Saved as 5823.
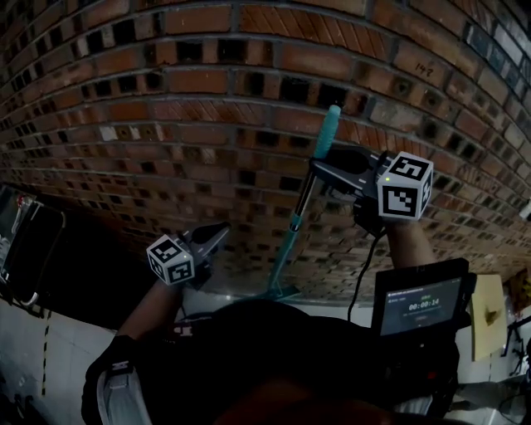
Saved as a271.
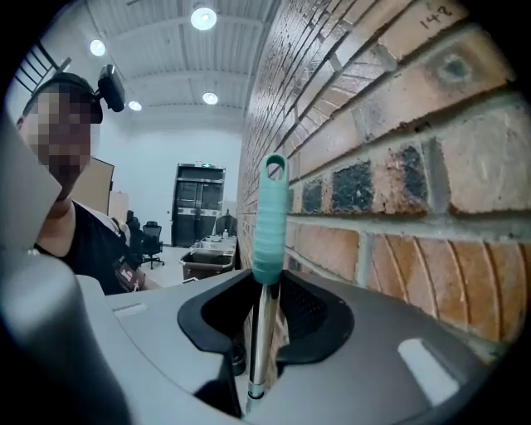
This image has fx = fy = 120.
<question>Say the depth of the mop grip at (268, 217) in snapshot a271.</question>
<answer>10cm</answer>
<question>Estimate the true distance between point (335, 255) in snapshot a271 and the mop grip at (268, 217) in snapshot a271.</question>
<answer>8cm</answer>
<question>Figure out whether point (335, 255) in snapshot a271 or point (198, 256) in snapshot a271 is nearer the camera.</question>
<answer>point (335, 255) in snapshot a271</answer>
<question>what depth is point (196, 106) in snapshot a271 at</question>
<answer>363cm</answer>
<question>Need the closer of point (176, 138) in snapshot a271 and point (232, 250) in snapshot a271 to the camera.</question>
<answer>point (232, 250) in snapshot a271</answer>
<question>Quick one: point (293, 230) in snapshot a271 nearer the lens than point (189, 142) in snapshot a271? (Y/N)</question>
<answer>Y</answer>
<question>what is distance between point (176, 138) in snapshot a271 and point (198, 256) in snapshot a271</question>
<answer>479cm</answer>
